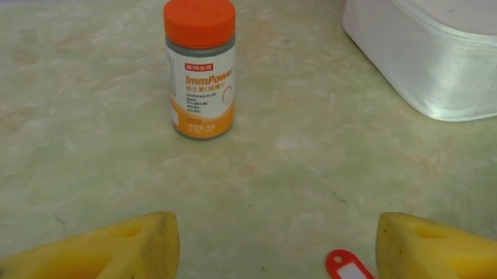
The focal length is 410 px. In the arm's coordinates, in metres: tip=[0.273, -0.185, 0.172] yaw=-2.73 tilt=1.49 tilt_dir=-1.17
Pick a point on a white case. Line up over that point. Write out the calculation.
White case: at (480, 32)
Going straight down, the gripper lands: below the picture
Offset right in the picture ≈ 0.174 m
Offset up in the picture ≈ 0.241 m
Picture right, in the arm's axes = (cos(yaw), sin(yaw)) = (cos(-2.73), sin(-2.73)) = (-0.916, -0.400)
Picture up, in the arm's axes = (-sin(yaw), cos(yaw)) = (0.400, -0.916)
Move = offset right * picture right + offset up * picture up = 0.174 * (-0.916, -0.400) + 0.241 * (0.400, -0.916) = (-0.063, -0.290) m
Goal = tip + move = (0.273, -0.185) + (-0.063, -0.290) = (0.210, -0.475) m
Length of the move = sqrt((-0.063)^2 + (-0.290)^2) = 0.297 m
Lined up to begin with (within 0.02 m)? 0.297 >= 0.02, so no
